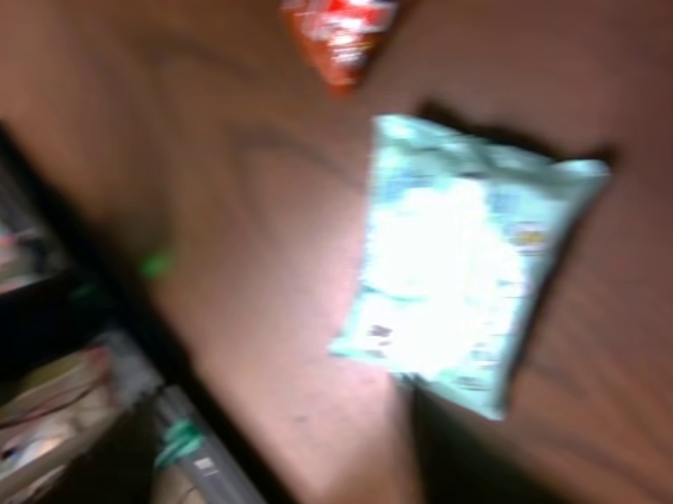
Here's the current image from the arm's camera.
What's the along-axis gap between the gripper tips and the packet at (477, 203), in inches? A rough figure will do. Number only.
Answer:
4
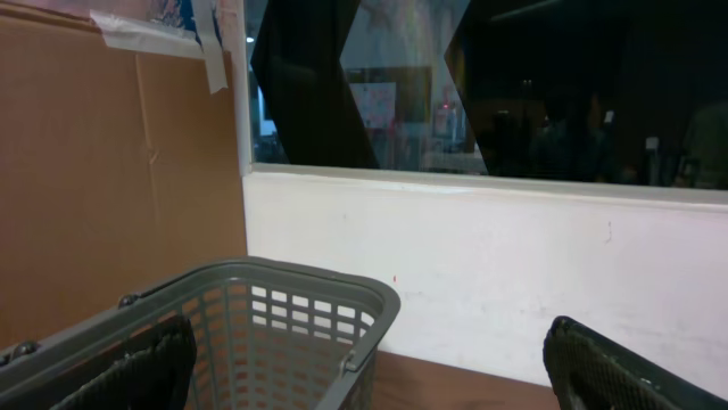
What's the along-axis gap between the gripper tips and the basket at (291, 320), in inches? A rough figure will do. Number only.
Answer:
13
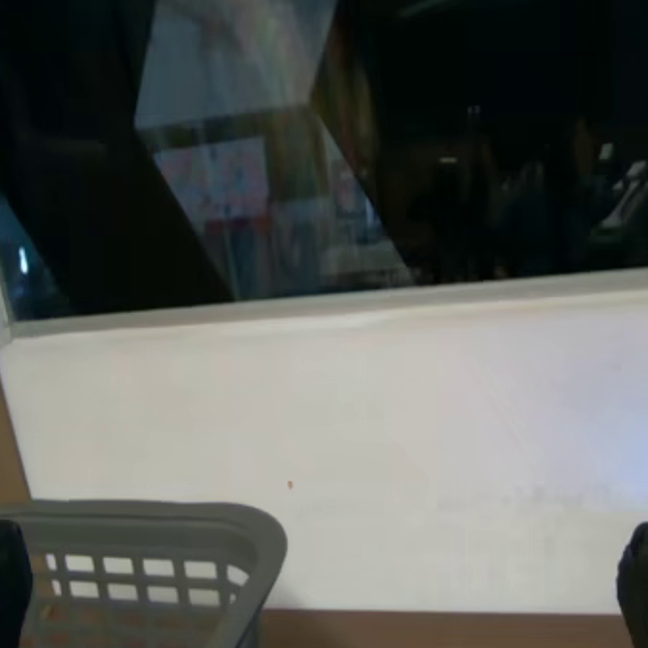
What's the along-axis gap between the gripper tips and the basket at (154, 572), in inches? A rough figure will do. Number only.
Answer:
11
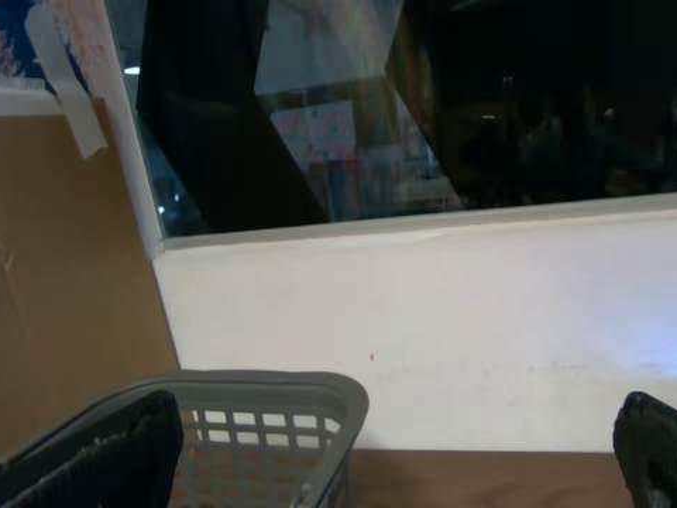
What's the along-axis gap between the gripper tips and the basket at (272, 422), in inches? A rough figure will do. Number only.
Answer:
11
